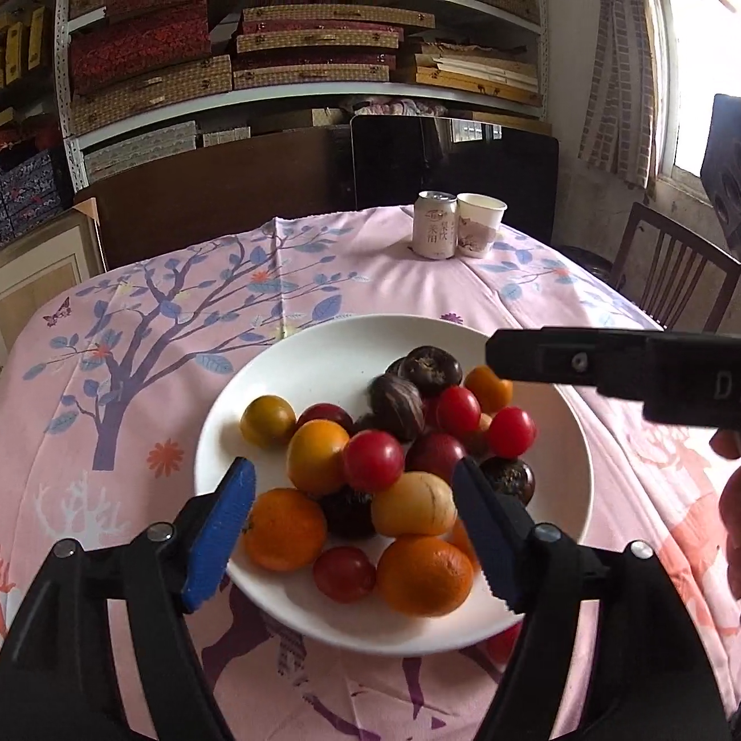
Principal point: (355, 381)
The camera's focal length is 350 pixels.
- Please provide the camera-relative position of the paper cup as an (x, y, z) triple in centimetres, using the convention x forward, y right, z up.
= (42.8, 17.5, 22.3)
